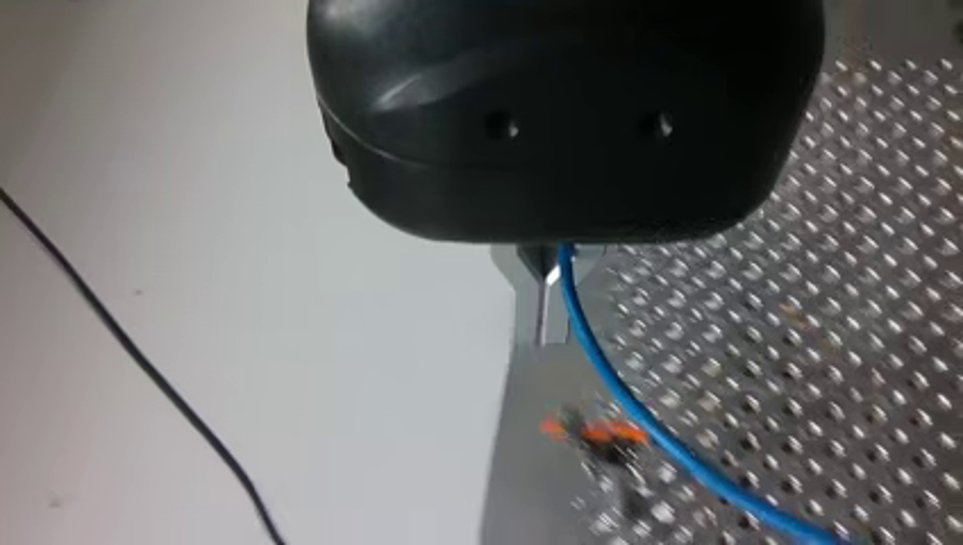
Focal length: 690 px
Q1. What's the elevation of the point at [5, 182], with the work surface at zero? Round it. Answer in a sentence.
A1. Its height is 0 centimeters.

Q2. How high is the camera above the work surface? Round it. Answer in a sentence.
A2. The camera is at 37 centimeters.

